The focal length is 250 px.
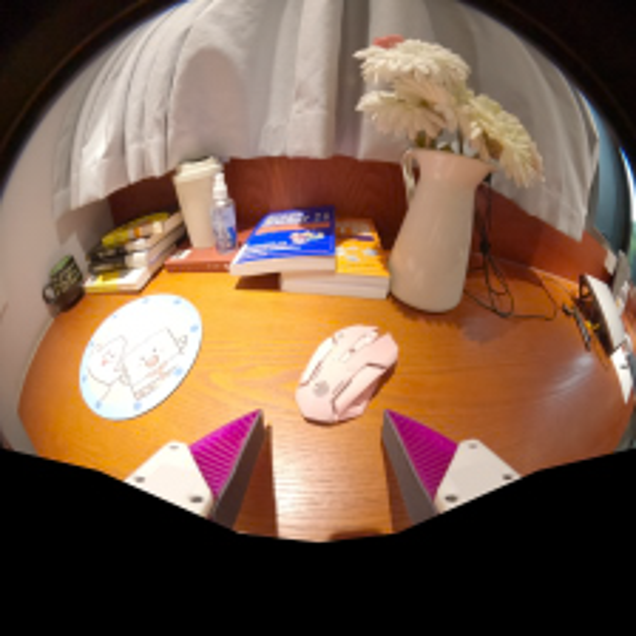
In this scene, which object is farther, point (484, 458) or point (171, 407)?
point (171, 407)

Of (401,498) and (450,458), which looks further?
(401,498)

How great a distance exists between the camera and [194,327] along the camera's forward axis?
290 millimetres

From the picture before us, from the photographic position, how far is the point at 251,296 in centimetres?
34.2

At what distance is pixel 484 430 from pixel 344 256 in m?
0.292

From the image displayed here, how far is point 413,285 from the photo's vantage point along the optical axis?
312 mm

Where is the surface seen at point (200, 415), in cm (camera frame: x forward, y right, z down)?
(20.6, -11.4, 9.5)

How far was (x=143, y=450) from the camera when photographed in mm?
167

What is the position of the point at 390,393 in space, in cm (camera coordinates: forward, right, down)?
(23.3, 7.2, 7.6)

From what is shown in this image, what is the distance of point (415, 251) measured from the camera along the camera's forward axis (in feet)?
0.962

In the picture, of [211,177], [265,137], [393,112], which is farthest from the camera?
[265,137]

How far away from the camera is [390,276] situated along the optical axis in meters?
0.339

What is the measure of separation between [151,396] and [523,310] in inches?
22.95

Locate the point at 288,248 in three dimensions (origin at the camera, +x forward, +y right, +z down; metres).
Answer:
(0.334, -0.042, -0.095)

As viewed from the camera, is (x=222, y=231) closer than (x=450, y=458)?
No

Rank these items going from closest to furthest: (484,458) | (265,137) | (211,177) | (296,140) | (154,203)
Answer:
1. (484,458)
2. (296,140)
3. (211,177)
4. (265,137)
5. (154,203)

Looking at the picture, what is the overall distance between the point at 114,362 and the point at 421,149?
0.461 m

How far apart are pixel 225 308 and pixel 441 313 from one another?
303mm

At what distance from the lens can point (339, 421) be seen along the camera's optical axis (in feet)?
0.690

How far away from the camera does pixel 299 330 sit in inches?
11.65

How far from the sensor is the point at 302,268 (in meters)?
0.320

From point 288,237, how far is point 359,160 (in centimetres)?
21.4

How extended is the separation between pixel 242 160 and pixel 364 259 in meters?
0.314
